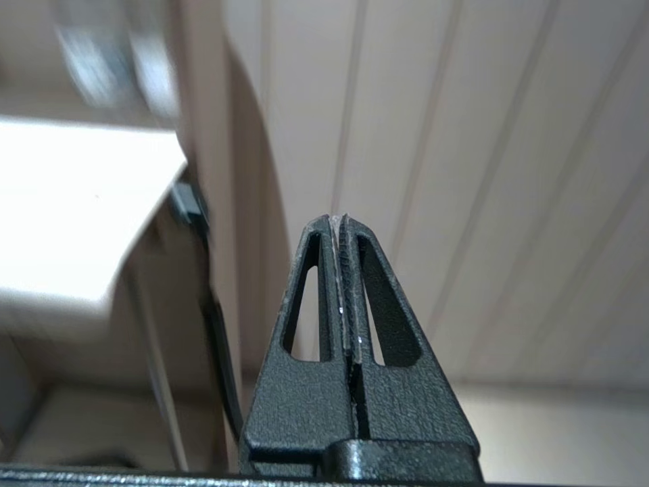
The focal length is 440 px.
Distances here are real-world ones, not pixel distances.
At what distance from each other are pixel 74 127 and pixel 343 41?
0.369 m

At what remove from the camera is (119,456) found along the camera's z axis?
1012 millimetres

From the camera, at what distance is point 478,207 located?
765 millimetres

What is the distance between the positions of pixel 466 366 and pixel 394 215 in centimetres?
46.9

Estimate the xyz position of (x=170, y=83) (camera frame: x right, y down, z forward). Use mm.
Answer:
(-165, -171, 456)

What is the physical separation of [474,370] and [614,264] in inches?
15.15

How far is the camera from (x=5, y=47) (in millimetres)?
532

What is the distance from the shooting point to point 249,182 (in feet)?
2.457

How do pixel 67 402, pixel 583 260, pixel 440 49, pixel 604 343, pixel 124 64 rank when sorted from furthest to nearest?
pixel 67 402
pixel 604 343
pixel 583 260
pixel 440 49
pixel 124 64

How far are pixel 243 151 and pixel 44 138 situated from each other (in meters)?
0.315

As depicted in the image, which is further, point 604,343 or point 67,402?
point 67,402

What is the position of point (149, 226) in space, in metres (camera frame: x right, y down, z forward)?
(-0.162, -0.016, 0.395)

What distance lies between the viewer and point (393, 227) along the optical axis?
2.622 ft

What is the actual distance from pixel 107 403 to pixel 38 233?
94.6 cm

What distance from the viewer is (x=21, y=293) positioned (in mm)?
300

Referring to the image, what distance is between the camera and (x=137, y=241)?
36.6 cm

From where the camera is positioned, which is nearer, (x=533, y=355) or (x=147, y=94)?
(x=147, y=94)

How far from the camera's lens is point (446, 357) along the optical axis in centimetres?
101.9

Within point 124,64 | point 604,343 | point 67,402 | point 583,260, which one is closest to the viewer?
point 124,64

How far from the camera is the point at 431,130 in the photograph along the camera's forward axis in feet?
2.240

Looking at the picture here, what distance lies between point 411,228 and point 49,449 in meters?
1.011

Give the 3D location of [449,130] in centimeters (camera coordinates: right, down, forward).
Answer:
(19.4, -17.5, 68.2)

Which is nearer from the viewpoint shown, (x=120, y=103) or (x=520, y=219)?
(x=120, y=103)
